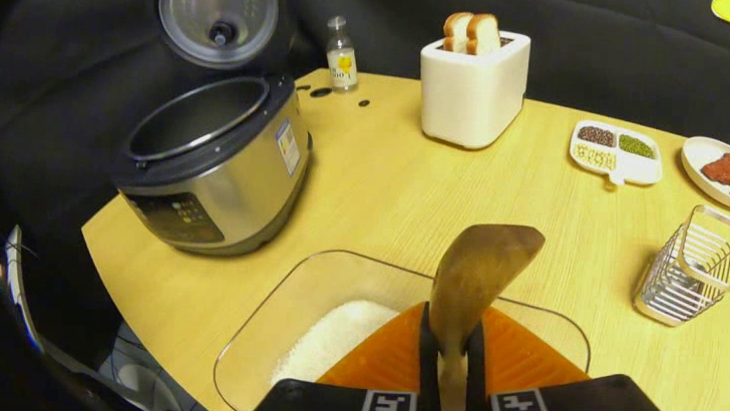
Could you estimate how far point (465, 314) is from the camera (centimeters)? Approximately 10.6 centimetres.
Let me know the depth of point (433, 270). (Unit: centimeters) Approximately 31.5 centimetres.
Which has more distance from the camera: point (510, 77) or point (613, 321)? Point (510, 77).
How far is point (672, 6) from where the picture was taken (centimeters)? Approximately 27.9 centimetres.
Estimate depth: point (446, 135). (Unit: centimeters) Approximately 46.4 centimetres.
